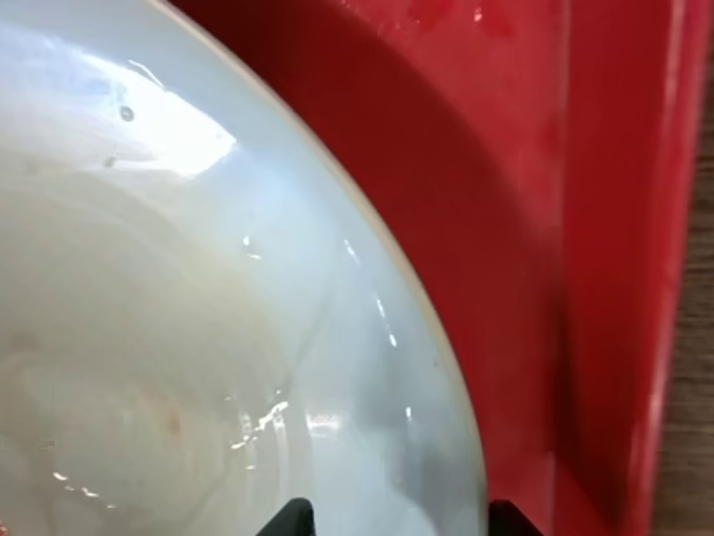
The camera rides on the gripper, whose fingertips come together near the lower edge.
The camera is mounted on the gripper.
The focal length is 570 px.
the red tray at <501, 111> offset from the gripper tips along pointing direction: 19 millimeters
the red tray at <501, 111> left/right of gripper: Right
